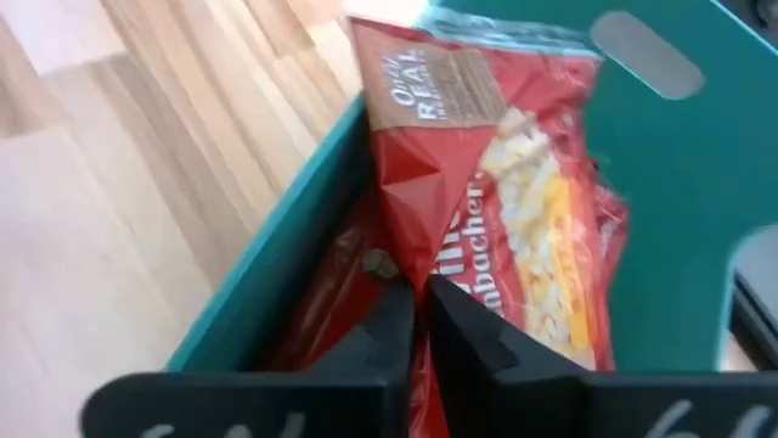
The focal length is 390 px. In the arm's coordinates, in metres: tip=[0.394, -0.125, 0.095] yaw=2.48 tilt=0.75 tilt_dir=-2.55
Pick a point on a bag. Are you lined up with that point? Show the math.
Bag: pixel (407, 248)
Going straight down, the gripper lands at: (348, 322)
Gap right in the picture ~ -0.009 m, ignoring height (the point only appears right of the landing spot because of the viewpoint)
Gap up in the picture ~ 0.007 m
Picture right, in the arm's axes = (cos(yaw), sin(yaw)) = (cos(2.48), sin(2.48)) = (-0.789, 0.614)
Picture up, in the arm's axes = (-sin(yaw), cos(yaw)) = (-0.614, -0.789)
Move = gap right * picture right + gap up * picture up = -0.009 * (-0.789, 0.614) + 0.007 * (-0.614, -0.789) = (0.003, -0.011) m
Target = tip + move = (0.394, -0.125) + (0.003, -0.011) = (0.397, -0.136) m
Length of the move = sqrt(0.003**2 + (-0.011)**2) = 0.011 m
Lined up (within 0.02 m)? 0.011 < 0.02, so yes
